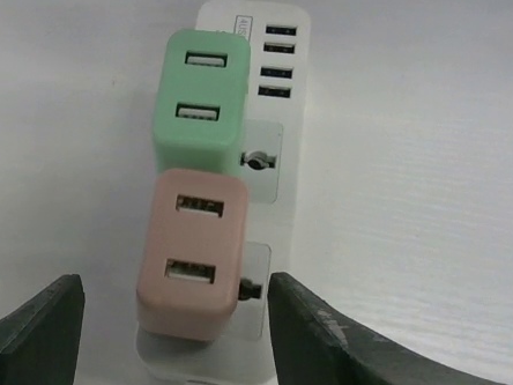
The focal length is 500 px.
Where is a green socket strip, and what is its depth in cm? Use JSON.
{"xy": [200, 106], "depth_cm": 14.3}
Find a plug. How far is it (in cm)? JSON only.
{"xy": [196, 230], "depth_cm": 12.8}
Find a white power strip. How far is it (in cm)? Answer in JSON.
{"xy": [230, 363], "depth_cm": 16.0}
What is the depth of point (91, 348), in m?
0.194
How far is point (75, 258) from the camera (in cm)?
20.8
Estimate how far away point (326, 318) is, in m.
0.105
